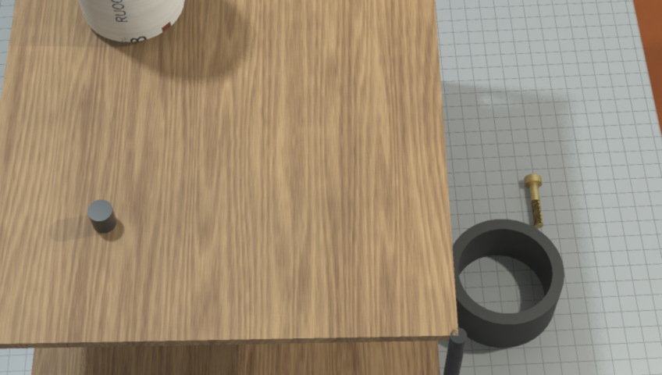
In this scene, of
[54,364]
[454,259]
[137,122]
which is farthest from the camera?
[454,259]

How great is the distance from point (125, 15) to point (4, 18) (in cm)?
46.4

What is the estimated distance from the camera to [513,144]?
1097 millimetres

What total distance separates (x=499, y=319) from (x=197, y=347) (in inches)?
10.04

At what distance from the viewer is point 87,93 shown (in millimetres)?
772

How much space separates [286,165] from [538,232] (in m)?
0.33

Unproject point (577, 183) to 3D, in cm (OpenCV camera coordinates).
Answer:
(21.8, -0.4, 107.6)

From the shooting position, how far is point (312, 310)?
694 mm

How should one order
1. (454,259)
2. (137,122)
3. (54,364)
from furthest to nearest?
(454,259) > (54,364) > (137,122)

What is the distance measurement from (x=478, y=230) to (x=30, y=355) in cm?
38.5

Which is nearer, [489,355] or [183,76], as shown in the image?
[183,76]

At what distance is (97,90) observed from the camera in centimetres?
77.3

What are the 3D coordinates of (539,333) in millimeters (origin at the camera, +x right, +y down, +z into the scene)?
(171, 120, 999)

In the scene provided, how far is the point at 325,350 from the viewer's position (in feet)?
2.75

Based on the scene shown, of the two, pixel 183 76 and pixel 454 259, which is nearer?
pixel 183 76

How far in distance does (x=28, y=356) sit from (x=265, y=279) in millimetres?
376

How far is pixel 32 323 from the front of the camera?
69.3cm

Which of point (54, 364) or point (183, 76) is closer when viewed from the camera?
point (183, 76)

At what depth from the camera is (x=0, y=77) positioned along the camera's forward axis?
1.15 m

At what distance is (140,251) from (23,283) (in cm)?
7.0

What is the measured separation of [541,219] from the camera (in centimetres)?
104.7

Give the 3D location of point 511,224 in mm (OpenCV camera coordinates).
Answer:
(149, 31, 1002)

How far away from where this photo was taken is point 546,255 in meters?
0.99
